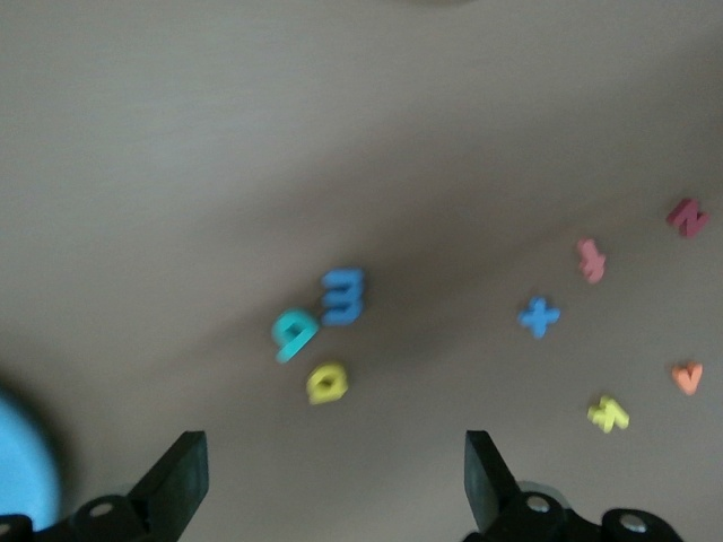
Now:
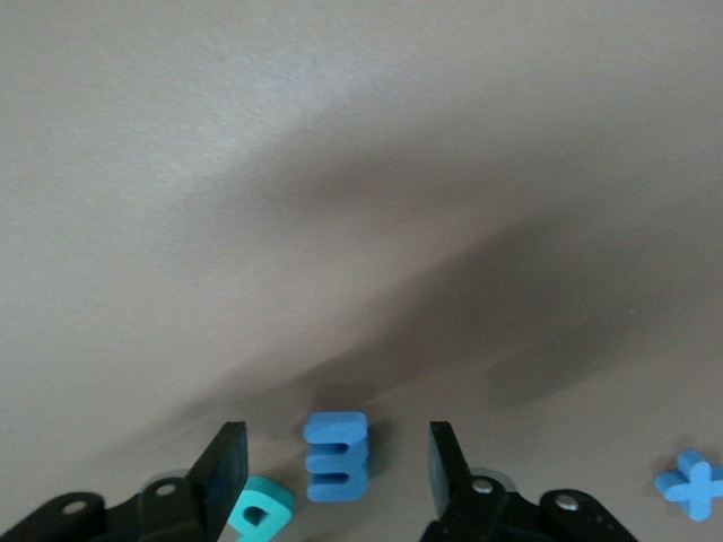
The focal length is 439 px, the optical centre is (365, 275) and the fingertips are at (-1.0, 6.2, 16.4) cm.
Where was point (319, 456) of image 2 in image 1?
[330, 296]
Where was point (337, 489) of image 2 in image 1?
[341, 316]
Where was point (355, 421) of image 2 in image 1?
[354, 272]
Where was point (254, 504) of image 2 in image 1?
[294, 322]
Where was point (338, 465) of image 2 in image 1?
[342, 301]
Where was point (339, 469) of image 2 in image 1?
[343, 303]
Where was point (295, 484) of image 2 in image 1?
[315, 315]
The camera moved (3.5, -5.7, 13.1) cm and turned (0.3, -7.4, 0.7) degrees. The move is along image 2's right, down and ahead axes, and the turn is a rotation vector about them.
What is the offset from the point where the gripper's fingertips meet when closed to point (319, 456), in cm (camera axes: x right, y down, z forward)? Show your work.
In image 1: (330, 296)
Lens distortion: small
Corrected for the turn = (330, 296) rotated by (-0.3, 7.4, -0.7) degrees = (387, 298)
Parallax in y = 298 - 456 = -158 px
Pixels from centre = 298 - 275 = 23 px
Depth = (focal length * move down - pixels from centre * move ahead) / parallax = (439 * (-5.7) - 23 * 13.1) / (-158) = (-2502.3 - 301.3) / (-158) = -2803.6 / (-158) = 17.7 cm
Right of the camera = (x - centre x) * depth / focal length = (319 - 365) * 17.7 / 439 = -1.9 cm
Down from the camera = (y - centre y) * depth / focal length = (456 - 275) * 17.7 / 439 = 7.3 cm
From the fingertips = (right, down, depth) - fingertips = (-1.9, 7.3, 17.7) - (-1.0, 6.2, 16.4) = (-0.9, 1.1, 1.3) cm
Between the fingers? maybe
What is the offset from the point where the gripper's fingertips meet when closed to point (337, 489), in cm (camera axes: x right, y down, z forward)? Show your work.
In image 1: (341, 316)
Lens distortion: small
Corrected for the turn = (341, 316) rotated by (-0.3, 7.4, -0.7) degrees = (398, 318)
Parallax in y = 318 - 489 = -171 px
Pixels from centre = 318 - 275 = 43 px
Depth = (focal length * move down - pixels from centre * move ahead) / parallax = (439 * (-5.7) - 43 * 13.1) / (-171) = (-2502.3 - 563.3) / (-171) = -3065.6 / (-171) = 17.9 cm
Right of the camera = (x - centre x) * depth / focal length = (337 - 365) * 17.9 / 439 = -1.1 cm
Down from the camera = (y - centre y) * depth / focal length = (489 - 275) * 17.9 / 439 = 8.7 cm
From the fingertips = (right, down, depth) - fingertips = (-1.1, 8.7, 17.9) - (-1.0, 6.2, 16.4) = (-0.1, 2.5, 1.5) cm
Between the fingers? no
